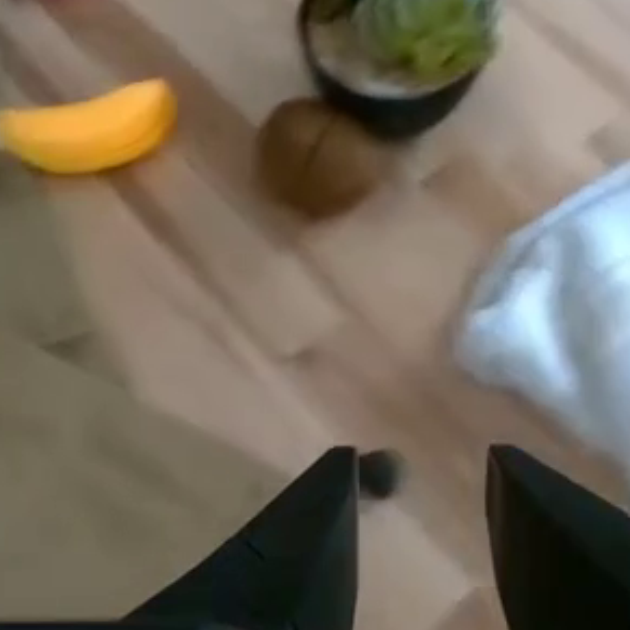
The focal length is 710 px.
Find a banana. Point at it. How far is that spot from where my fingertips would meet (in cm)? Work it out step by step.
Where the fingertips would meet: pixel (434, 475), depth ≈ 10.9 cm
Banana: pixel (83, 137), depth ≈ 36.5 cm
Forward = object depth - fingertip depth = 36.5 - 10.9 = 25.6 cm
Right of the fingertips ≈ -15.8 cm
Down from the fingertips ≈ -13.2 cm
Straight-line distance = √(forward² + right² + down²) = √(25.6² + (-15.8)² + (-13.2)²) = 32.9 cm
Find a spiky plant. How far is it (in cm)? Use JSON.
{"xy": [421, 7], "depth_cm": 33.9}
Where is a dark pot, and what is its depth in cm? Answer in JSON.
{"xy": [397, 117], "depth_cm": 36.1}
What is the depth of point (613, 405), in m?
0.325
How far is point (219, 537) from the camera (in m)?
0.328
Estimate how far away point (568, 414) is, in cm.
33.8
